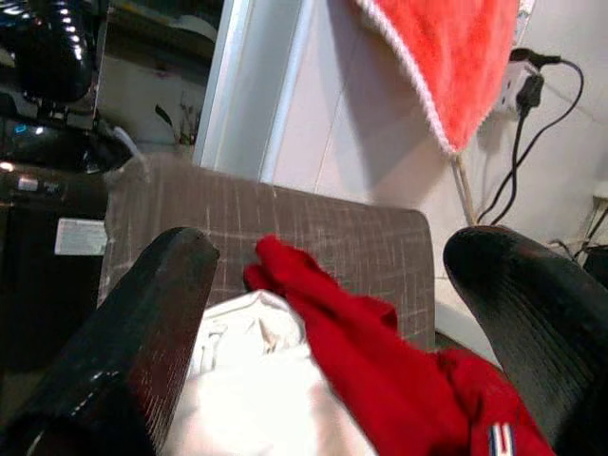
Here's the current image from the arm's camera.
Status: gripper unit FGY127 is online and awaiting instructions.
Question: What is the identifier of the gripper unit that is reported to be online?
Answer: FGY127

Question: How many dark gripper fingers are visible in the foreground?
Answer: Two gripper fingers are visible.

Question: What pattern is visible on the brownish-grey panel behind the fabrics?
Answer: Fine, pale crisscrossing lines

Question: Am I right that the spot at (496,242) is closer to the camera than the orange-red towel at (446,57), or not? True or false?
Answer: true

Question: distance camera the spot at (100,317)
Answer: roughly 62 mm

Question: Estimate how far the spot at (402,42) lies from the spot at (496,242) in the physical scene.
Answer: roughly 310 mm

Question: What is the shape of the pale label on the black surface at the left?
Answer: The label is rectangular.

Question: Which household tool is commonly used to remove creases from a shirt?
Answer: A clothes iron

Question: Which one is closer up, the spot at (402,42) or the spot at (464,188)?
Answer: the spot at (402,42)

